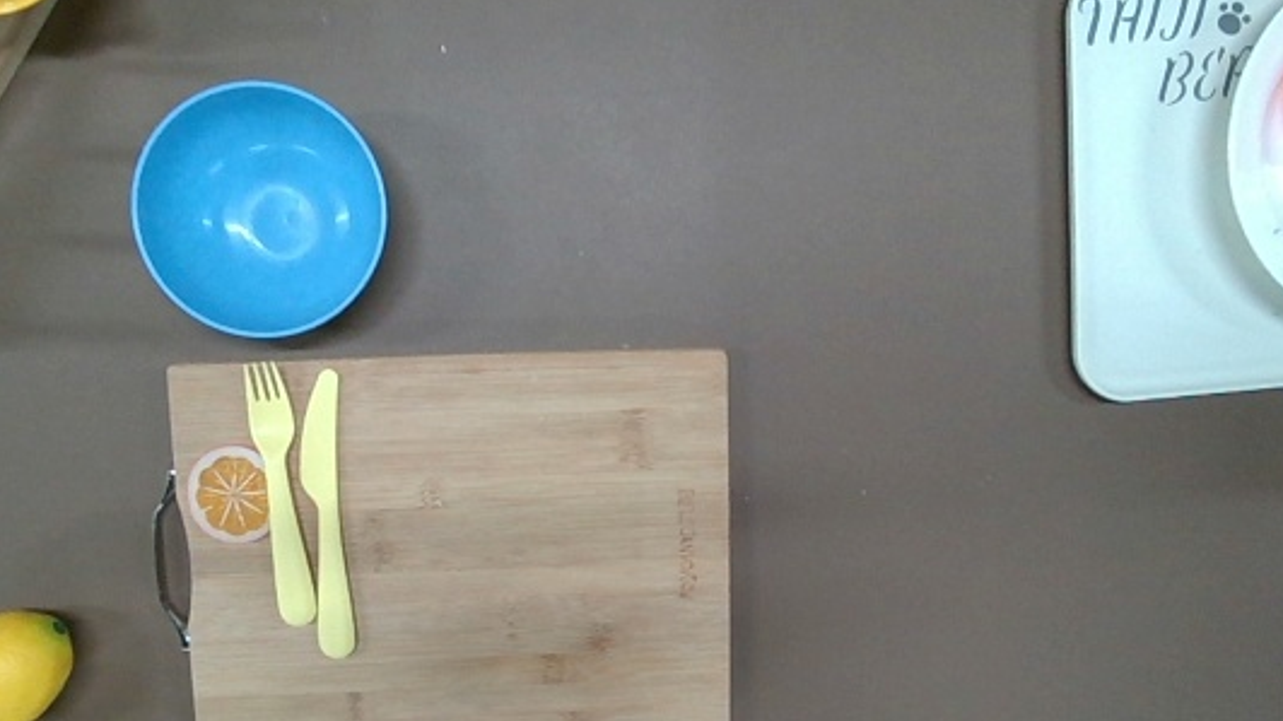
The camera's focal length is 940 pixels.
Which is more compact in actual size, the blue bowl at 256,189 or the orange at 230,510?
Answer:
orange
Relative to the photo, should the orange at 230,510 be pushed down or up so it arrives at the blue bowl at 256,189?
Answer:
up
